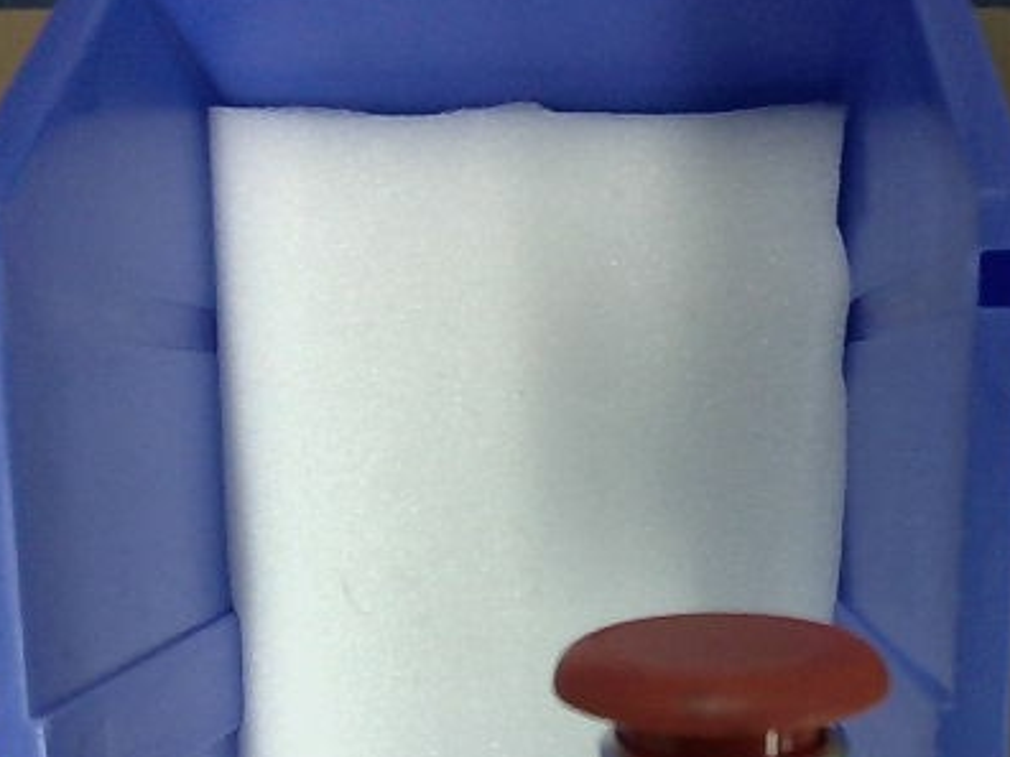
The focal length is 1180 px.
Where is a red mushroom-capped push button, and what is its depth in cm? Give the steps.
Pixel: (712, 692)
Opposite edges: (557, 690), (886, 690)
Apparent span = 886 - 557 = 329 px
Actual span: about 4.1 cm
Depth = focal length * actual span / apparent span = 1180 * 4.1 / 329 = 14.7 cm
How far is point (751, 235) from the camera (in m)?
0.318
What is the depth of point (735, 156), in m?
0.315
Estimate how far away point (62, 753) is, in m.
0.236
